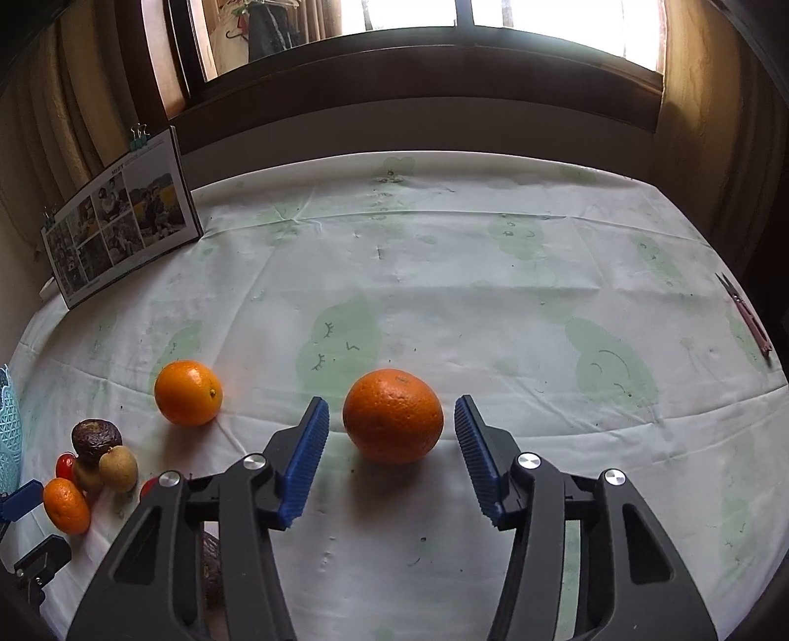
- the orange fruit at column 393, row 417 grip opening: 1.4 in
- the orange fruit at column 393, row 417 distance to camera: 4.0 in
